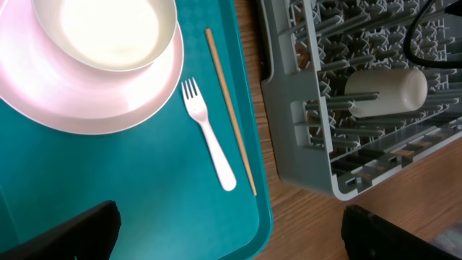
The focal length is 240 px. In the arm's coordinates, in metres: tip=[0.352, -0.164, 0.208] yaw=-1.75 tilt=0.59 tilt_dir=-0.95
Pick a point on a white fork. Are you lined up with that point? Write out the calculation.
White fork: at (196, 107)
Where the gripper would land: (156, 151)
Gap right in the image ≈ 0.048 m
Gap up in the image ≈ 0.053 m
Image right, in the arm's axes = (cos(yaw), sin(yaw)) = (cos(-1.75), sin(-1.75)) = (-0.178, -0.984)
Image up, in the arm's axes = (-sin(yaw), cos(yaw)) = (0.984, -0.178)
Move = gap right × image right + gap up × image up = 0.048 × (-0.178, -0.984) + 0.053 × (0.984, -0.178) = (0.044, -0.057) m
New position = tip + move = (0.352, -0.164) + (0.044, -0.057) = (0.396, -0.221) m
Length of the move = √(0.044² + (-0.057)²) = 0.072 m
Lined up (within 0.02 m)? 0.072 ≥ 0.02, so no
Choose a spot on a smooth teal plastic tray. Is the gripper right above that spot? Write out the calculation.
Smooth teal plastic tray: at (141, 167)
Where the gripper would land: (156, 151)
Gap right in the image ≈ -0.017 m
Gap up in the image ≈ -0.018 m
Image right, in the arm's axes = (cos(yaw), sin(yaw)) = (cos(-1.75), sin(-1.75)) = (-0.178, -0.984)
Image up, in the arm's axes = (-sin(yaw), cos(yaw)) = (0.984, -0.178)
Move = gap right × image right + gap up × image up = -0.017 × (-0.178, -0.984) + (-0.018) × (0.984, -0.178) = (-0.015, 0.020) m
New position = tip + move = (0.352, -0.164) + (-0.015, 0.020) = (0.337, -0.144) m
Length of the move = √((-0.015)² + 0.020²) = 0.025 m
Lined up (within 0.02 m)? 0.025 ≥ 0.02, so no
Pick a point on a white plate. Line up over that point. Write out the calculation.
White plate: at (85, 100)
Where the gripper would land: (156, 151)
Gap right in the image ≈ -0.073 m
Gap up in the image ≈ 0.058 m
Image right, in the arm's axes = (cos(yaw), sin(yaw)) = (cos(-1.75), sin(-1.75)) = (-0.178, -0.984)
Image up, in the arm's axes = (-sin(yaw), cos(yaw)) = (0.984, -0.178)
Move = gap right × image right + gap up × image up = -0.073 × (-0.178, -0.984) + 0.058 × (0.984, -0.178) = (0.070, 0.062) m
New position = tip + move = (0.352, -0.164) + (0.070, 0.062) = (0.422, -0.102) m
Length of the move = √(0.070² + 0.062²) = 0.094 m
Lined up to begin with (within 0.02 m)? 0.094 ≥ 0.02, so no
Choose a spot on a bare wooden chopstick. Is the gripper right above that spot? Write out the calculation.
Bare wooden chopstick: at (209, 35)
Where the gripper would land: (156, 151)
Gap right in the image ≈ 0.065 m
Gap up in the image ≈ 0.148 m
Image right, in the arm's axes = (cos(yaw), sin(yaw)) = (cos(-1.75), sin(-1.75)) = (-0.178, -0.984)
Image up, in the arm's axes = (-sin(yaw), cos(yaw)) = (0.984, -0.178)
Move = gap right × image right + gap up × image up = 0.065 × (-0.178, -0.984) + 0.148 × (0.984, -0.178) = (0.134, -0.090) m
New position = tip + move = (0.352, -0.164) + (0.134, -0.090) = (0.486, -0.254) m
Length of the move = √(0.134² + (-0.090)²) = 0.161 m
Lined up (within 0.02 m)? 0.161 ≥ 0.02, so no
